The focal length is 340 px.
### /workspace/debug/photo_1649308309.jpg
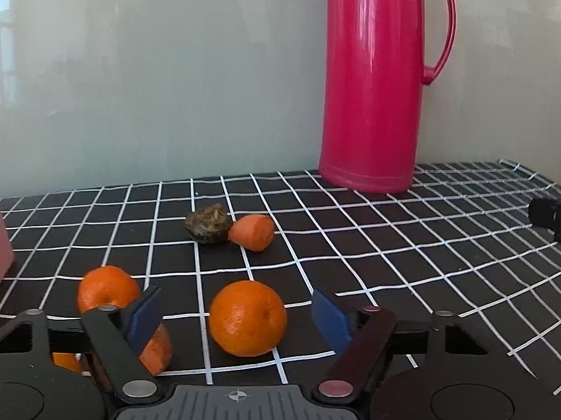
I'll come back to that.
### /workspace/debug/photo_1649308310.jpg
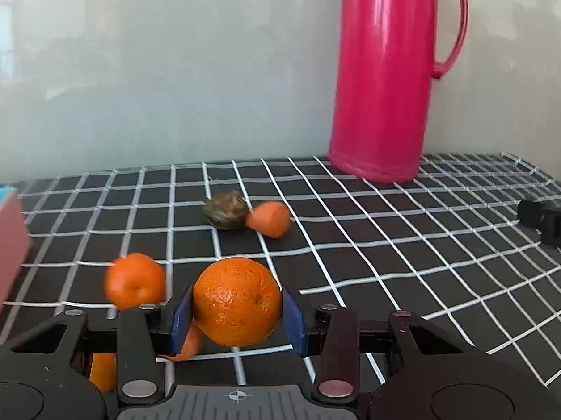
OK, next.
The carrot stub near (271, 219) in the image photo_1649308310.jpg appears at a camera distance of 27.9 centimetres.
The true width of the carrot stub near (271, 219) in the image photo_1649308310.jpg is 3.6 centimetres.
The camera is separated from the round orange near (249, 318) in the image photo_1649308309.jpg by 16.5 centimetres.
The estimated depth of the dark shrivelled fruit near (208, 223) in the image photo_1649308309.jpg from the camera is 28.4 centimetres.
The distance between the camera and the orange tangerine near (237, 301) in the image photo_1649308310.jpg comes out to 12.1 centimetres.
